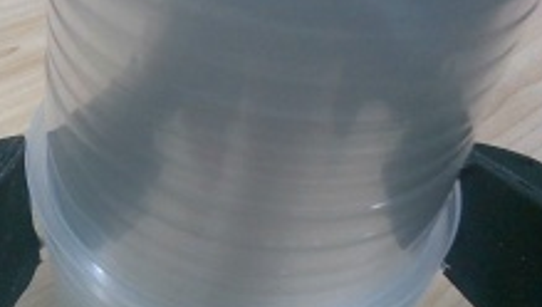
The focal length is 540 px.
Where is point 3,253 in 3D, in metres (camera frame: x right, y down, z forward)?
(-0.041, 0.016, 0.078)

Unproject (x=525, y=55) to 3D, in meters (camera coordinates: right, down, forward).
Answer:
(0.138, -0.054, 0.319)

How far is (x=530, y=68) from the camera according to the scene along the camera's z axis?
1.020 feet

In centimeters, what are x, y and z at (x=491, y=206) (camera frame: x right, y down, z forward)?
(3.5, 0.9, 9.3)

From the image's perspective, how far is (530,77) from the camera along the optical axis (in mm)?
302

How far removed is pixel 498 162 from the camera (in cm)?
9.6

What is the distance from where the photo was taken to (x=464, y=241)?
0.099 metres

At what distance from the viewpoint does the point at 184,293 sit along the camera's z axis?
0.265ft

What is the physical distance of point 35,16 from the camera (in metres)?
0.268

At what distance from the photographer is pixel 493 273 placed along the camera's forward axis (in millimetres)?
92

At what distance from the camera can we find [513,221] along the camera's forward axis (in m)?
0.088

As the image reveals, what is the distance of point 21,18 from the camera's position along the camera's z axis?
0.869ft
